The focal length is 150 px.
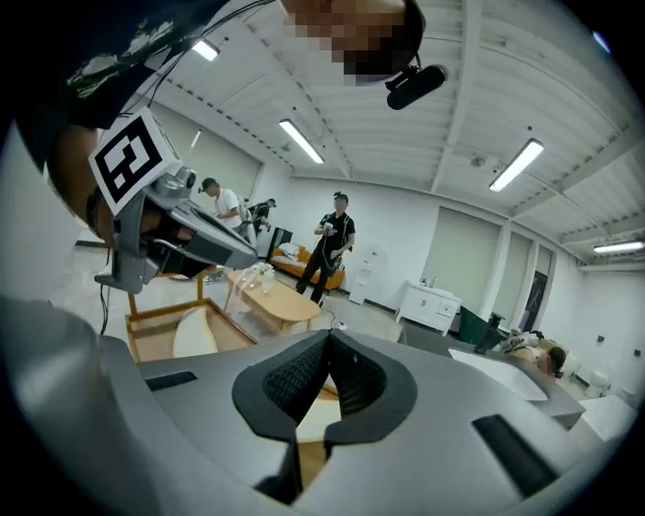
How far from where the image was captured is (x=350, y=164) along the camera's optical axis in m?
3.055

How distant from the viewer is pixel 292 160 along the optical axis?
3582mm

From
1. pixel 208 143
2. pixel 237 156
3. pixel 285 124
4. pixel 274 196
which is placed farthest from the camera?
pixel 274 196

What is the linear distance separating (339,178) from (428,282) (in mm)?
3053

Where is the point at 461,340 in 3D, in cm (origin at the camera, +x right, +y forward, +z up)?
(244.1, 211.4, -153.5)

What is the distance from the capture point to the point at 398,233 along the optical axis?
3004mm

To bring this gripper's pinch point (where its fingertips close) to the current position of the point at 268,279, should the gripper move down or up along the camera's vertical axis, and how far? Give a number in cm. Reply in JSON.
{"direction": "down", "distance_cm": 13.2}

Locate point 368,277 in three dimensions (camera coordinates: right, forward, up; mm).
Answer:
(758, 2956, -391)

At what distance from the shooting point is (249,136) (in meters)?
2.640

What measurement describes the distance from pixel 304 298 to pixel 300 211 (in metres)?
3.117

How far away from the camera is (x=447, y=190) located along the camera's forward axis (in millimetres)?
2438

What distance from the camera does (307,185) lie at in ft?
12.921

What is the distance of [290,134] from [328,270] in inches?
84.96

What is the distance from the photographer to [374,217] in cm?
322.5

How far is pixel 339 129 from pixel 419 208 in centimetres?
216.9

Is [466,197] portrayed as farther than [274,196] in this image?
No

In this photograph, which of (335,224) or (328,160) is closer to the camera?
(335,224)

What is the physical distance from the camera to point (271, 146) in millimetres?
3031

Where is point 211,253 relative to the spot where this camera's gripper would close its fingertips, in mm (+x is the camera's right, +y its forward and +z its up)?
(-109, 20, 57)

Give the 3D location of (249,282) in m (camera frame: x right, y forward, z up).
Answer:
(-0.686, 1.202, -0.211)

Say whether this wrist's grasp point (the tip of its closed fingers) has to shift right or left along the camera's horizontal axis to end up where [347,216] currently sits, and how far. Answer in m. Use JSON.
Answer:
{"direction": "right", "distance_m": 0.240}

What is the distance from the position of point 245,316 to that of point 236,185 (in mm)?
3066

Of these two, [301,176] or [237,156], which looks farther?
[301,176]

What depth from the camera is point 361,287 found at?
2993 millimetres

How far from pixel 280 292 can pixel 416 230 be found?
2.838 metres

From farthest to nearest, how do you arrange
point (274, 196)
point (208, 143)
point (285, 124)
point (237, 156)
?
point (274, 196) → point (237, 156) → point (208, 143) → point (285, 124)

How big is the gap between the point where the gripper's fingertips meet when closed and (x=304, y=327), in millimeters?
1732
